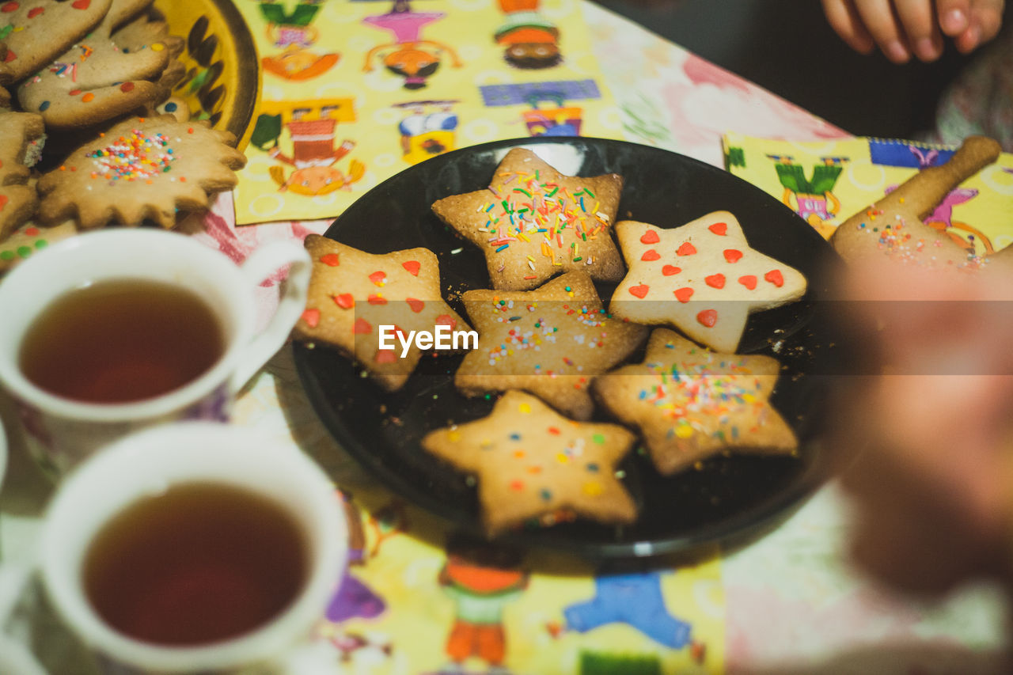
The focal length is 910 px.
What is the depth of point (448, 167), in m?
0.414
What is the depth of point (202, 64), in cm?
43.6
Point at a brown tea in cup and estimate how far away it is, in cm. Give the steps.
Location: (195, 565)
Opposite edges: (84, 583), (307, 546)
Span in pixels = √((307 - 84)² + (583 - 546)²) = 226 px
Physical span ≈ 6.5 cm
Distance = focal length × physical span / span in pixels = 910 × 6.5 / 226 = 26.2 cm
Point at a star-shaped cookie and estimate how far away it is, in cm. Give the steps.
Location: (538, 462)
Opposite edges: (424, 437), (631, 498)
Span in pixels = √((631 - 424)² + (498 - 437)²) = 216 px
Physical span ≈ 7.6 cm
Distance = focal length × physical span / span in pixels = 910 × 7.6 / 216 = 32.0 cm
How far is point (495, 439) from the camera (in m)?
0.325
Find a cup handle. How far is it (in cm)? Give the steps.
Location: (285, 304)
Opposite edges: (237, 390), (291, 242)
Span in pixels = √((291 - 237)² + (390 - 242)²) = 158 px
Physical span ≈ 5.4 cm
Distance = focal length × physical span / span in pixels = 910 × 5.4 / 158 = 31.1 cm
